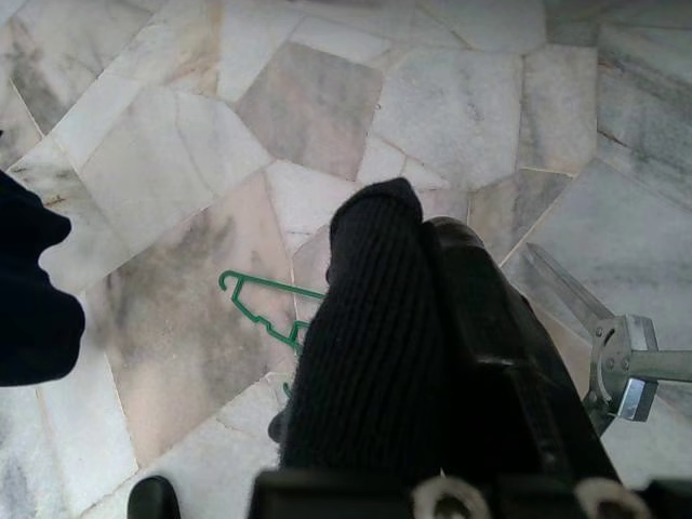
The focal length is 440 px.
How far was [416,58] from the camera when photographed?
0.884 meters

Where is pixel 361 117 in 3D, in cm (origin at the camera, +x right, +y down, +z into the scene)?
(2.8, -26.5, 84.6)

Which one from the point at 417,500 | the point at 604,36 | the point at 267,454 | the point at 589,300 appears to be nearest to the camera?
the point at 417,500

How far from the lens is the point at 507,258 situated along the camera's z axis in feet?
2.385

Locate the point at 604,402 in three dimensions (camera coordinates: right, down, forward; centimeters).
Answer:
(21.2, 12.2, 36.0)

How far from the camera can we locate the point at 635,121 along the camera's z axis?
0.800 metres

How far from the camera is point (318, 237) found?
765 millimetres

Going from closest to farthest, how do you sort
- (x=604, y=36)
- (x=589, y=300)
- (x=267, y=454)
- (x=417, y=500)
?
(x=417, y=500) < (x=589, y=300) < (x=267, y=454) < (x=604, y=36)

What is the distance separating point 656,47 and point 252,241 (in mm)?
863

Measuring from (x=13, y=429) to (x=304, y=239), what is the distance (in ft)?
1.821

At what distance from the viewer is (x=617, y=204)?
2.444 ft

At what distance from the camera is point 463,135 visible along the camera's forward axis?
0.815m

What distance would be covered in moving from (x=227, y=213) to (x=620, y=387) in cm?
65.3

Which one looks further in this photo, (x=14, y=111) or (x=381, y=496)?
(x=14, y=111)

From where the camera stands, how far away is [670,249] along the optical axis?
0.710m

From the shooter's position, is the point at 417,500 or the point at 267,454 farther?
the point at 267,454

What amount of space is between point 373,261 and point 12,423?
0.874 metres

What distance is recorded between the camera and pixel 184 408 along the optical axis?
68.5 centimetres

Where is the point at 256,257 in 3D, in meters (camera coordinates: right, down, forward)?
(-0.157, 0.006, 0.762)

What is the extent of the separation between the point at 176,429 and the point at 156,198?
0.417 meters

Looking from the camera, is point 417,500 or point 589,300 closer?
point 417,500

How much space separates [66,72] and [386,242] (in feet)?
3.756

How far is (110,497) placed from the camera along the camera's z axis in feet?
2.132
